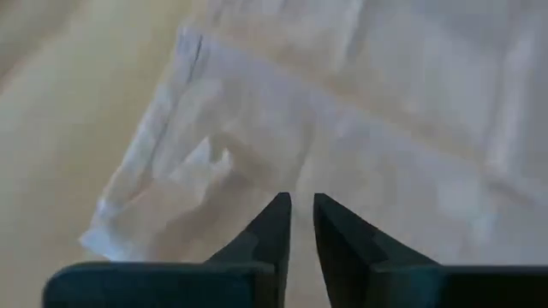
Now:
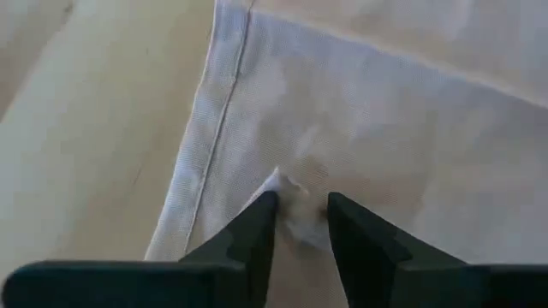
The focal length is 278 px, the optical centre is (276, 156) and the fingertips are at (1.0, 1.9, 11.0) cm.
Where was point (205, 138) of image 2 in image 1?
[161, 114]
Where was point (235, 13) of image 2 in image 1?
[192, 36]
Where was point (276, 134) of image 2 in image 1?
[209, 118]
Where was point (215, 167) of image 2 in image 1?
[166, 134]
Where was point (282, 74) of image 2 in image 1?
[219, 80]
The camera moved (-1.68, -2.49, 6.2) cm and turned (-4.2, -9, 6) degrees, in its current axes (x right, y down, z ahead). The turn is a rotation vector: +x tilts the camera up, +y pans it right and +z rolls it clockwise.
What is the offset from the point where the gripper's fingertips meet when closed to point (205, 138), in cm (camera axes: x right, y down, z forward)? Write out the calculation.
Match in image 1: (161, 114)
Lens distortion: small
Without the rotation = (161, 114) rotated by (4.2, 9, -6) degrees = (204, 105)
Disparity in y = 105 − 138 = -33 px
Pixels from centre = 105 − 156 = -51 px
Depth = (focal length × move down − pixels from centre × move ahead) ÷ disparity = (278 × (-2.49) − (-51) × 6.2) ÷ (-33) = (-692.22 − (-316.2)) ÷ (-33) = -376.02 ÷ (-33) = 11.4 cm
Right of the camera = (x − centre x) × depth ÷ focal length = (205 − 276) × 11.4 ÷ 278 = -2.9 cm
Down from the camera = (y − centre y) × depth ÷ focal length = (138 − 156) × 11.4 ÷ 278 = -0.7 cm
From the fingertips = (right, down, depth) − fingertips = (-2.9, -0.7, 11.4) − (1.0, 1.9, 11.0) = (-3.9, -2.6, 0.4) cm
Between the fingers? no
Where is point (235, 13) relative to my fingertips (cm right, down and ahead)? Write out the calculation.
Match in image 1: (192, 36)
Lens distortion: small, but there's too little parallax to triangulate reliably
Estimated depth ≈ 11.8 cm
Right of the camera = (x − centre x) × depth ÷ focal length = (235 − 276) × 11.8 ÷ 278 = -1.7 cm
Down from the camera = (y − centre y) × depth ÷ focal length = (13 − 156) × 11.8 ÷ 278 = -6.1 cm
From the fingertips = (right, down, depth) − fingertips = (-1.7, -6.1, 11.8) − (1.0, 1.9, 11.0) = (-2.7, -8.0, 0.8) cm
Between the fingers? no
